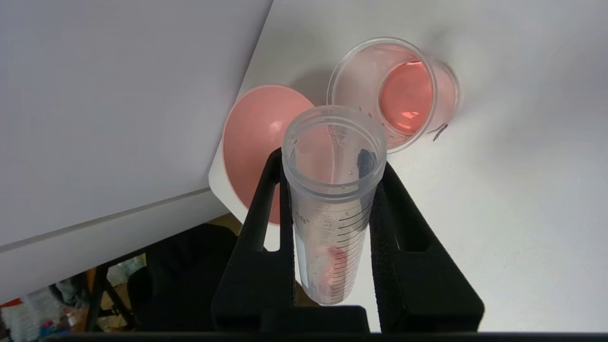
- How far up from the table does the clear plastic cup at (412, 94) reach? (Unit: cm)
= 10.6
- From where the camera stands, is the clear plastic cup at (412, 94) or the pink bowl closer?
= clear plastic cup
